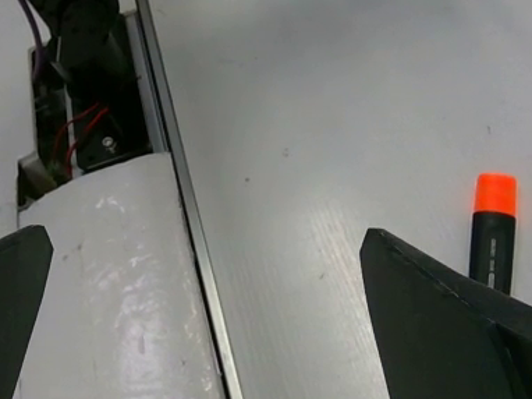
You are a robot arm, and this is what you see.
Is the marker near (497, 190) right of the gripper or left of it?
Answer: right
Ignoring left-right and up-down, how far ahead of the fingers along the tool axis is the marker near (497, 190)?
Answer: about 153 mm
